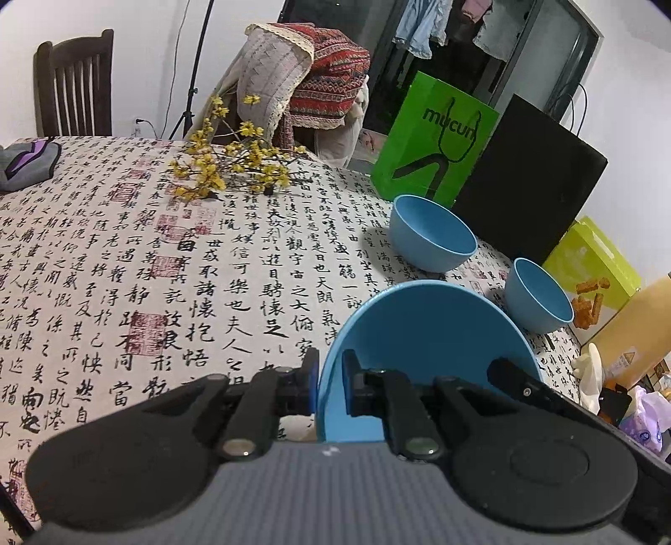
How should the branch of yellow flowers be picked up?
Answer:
Gently, by the stem
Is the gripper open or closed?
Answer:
The gripper is open.
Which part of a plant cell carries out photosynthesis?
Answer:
The chloroplast
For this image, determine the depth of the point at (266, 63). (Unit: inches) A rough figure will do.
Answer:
It's about 33 inches away.
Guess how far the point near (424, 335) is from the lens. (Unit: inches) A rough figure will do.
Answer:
The camera is 8 inches from the point near (424, 335).
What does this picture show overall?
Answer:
A gripper is in front of a table with a calligraphy-patterned cloth, holding blue bowls, yellow flowers, a green bag and other household items.
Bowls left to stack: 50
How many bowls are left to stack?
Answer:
There are 50 bowls left to stack.
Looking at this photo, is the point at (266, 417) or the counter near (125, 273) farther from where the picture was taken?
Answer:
I think the counter near (125, 273).
